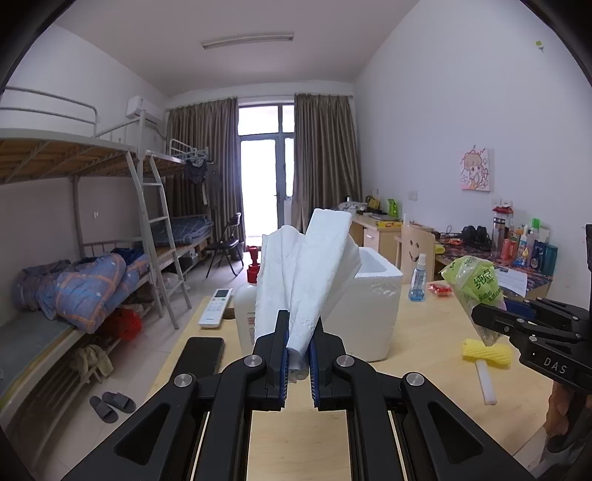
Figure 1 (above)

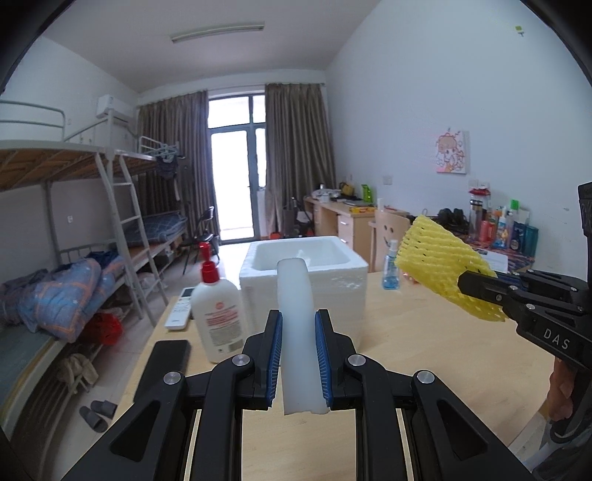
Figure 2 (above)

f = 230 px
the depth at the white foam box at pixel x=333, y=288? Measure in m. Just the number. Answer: 0.30
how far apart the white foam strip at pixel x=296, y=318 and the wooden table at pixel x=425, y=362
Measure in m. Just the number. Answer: 0.31
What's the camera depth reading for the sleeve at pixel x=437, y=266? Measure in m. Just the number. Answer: 0.16
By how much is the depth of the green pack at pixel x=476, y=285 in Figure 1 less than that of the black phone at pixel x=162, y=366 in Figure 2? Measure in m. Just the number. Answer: 0.16
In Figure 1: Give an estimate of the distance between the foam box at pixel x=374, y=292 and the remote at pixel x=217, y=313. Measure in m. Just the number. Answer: 0.36
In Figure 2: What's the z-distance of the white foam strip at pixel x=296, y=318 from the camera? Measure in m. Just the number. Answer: 0.12
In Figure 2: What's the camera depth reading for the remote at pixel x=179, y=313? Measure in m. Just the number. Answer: 0.45
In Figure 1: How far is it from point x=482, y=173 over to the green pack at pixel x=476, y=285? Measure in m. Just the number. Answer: 1.55
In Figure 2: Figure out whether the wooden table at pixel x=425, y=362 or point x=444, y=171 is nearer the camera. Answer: wooden table at pixel x=425, y=362
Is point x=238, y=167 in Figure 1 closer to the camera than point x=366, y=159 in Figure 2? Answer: No
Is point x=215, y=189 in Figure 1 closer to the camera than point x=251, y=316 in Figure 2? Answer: No
